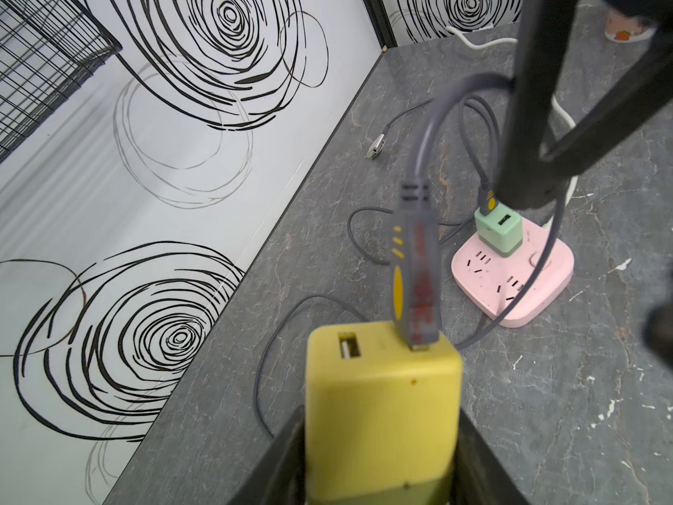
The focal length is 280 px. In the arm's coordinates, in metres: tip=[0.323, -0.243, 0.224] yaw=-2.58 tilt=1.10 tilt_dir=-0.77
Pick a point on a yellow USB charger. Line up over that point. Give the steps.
Yellow USB charger: at (380, 393)
Spot straight below the gripper: (379, 415)
Offset right in the image ≈ 0.014 m
Offset up in the image ≈ 0.002 m
Image right, in the arm's axes = (cos(yaw), sin(yaw)) = (cos(-2.58), sin(-2.58)) = (-0.846, -0.533)
Image up, in the arm's axes = (-sin(yaw), cos(yaw)) = (0.533, -0.846)
Move = offset right × image right + offset up × image up = 0.014 × (-0.846, -0.533) + 0.002 × (0.533, -0.846) = (-0.011, -0.009) m
Target = tip + move = (0.323, -0.243) + (-0.011, -0.009) = (0.312, -0.252) m
Length of the move = √((-0.011)² + (-0.009)²) = 0.014 m
Lined up before the move (within 0.02 m)? 0.014 < 0.02, so yes
